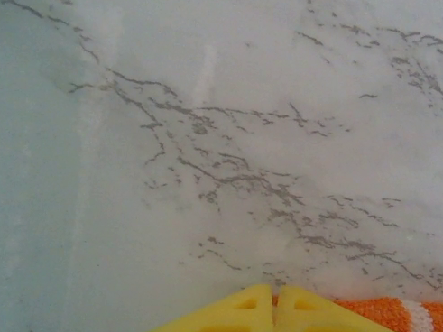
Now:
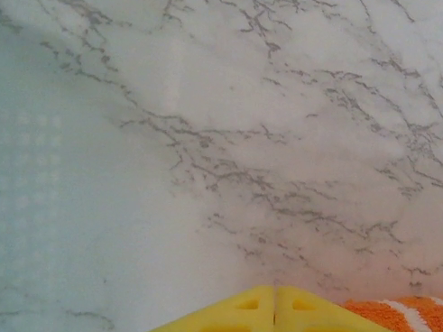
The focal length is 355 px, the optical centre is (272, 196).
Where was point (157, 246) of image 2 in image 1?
[117, 283]
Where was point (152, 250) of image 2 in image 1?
[108, 288]
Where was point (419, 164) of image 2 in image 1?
out of view
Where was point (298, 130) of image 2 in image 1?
[346, 117]
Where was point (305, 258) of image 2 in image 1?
hidden
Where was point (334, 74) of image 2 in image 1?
[406, 36]
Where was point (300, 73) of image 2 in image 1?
[355, 30]
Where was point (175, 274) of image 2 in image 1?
[142, 328]
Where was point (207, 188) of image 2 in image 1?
[200, 197]
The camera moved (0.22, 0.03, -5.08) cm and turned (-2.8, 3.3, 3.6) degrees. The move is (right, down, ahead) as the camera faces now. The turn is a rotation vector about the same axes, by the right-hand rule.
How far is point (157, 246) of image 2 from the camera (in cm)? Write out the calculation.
In image 1: (117, 283)
Lens distortion: small
Without the rotation = (117, 283) rotated by (2.8, -3.3, -3.6) degrees = (99, 277)
Shift in x = 99 − 157 = -58 px
Pixels from centre = 99 − 272 = -173 px
Depth = (focal length × move right − pixels from centre × move ahead) / shift = (355 × 0.22 − (-173) × (-5.08)) / (-58) = (78.1 − 878.84) / (-58) = -800.74 / (-58) = 13.8 cm
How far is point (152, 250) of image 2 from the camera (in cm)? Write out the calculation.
In image 1: (108, 288)
Lens distortion: small
Without the rotation = (108, 288) rotated by (2.8, -3.3, -3.6) degrees = (90, 283)
Shift in x = 90 − 152 = -62 px
Pixels from centre = 90 − 272 = -182 px
Depth = (focal length × move right − pixels from centre × move ahead) / shift = (355 × 0.22 − (-182) × (-5.08)) / (-62) = (78.1 − 924.56) / (-62) = -846.46 / (-62) = 13.7 cm
